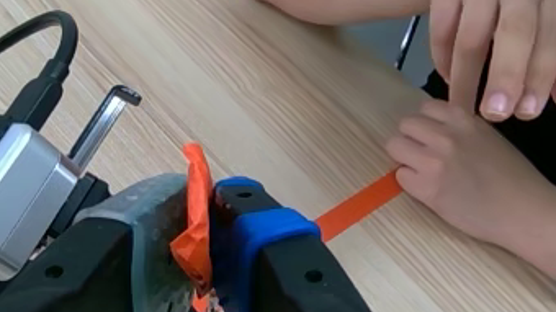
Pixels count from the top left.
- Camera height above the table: 0.395 metres
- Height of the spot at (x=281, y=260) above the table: 0.314 metres
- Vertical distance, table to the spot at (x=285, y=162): 0.000 metres
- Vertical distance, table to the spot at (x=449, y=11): 0.158 metres
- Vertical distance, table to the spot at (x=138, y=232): 0.305 metres
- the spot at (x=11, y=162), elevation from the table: 0.241 metres
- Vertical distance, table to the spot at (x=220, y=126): 0.000 metres
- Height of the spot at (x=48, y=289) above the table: 0.318 metres
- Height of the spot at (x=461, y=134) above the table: 0.057 metres
